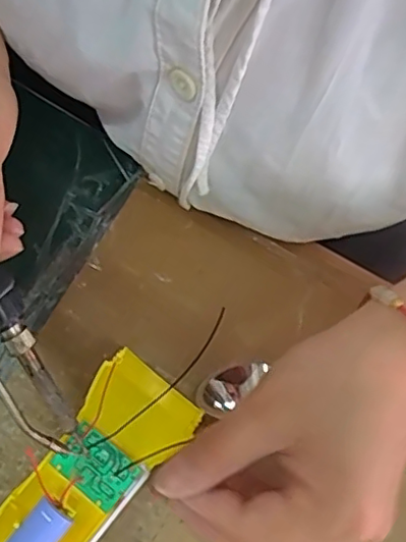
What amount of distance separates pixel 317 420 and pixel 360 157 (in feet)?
0.329

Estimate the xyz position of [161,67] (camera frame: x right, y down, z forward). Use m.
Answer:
(-0.017, -0.076, 0.230)

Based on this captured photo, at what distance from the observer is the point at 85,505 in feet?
0.902

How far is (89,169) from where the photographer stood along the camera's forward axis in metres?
0.330

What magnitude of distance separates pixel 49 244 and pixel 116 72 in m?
0.111

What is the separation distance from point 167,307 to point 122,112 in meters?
0.103

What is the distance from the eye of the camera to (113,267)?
0.316 metres

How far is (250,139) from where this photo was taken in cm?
24.6

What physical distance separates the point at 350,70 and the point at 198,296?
14.4 cm

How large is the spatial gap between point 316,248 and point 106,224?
113mm

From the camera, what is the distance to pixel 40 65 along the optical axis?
268mm

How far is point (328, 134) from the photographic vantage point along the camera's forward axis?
0.236 meters

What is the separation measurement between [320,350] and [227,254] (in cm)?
9.9

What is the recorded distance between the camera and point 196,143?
0.812 ft

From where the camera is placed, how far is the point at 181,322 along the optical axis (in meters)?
0.319

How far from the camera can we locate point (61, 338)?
30.3 cm

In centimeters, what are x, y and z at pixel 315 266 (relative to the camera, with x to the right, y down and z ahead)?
(5.7, -0.2, 33.6)

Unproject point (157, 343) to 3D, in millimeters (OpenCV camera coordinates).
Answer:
(-25, 38, 314)
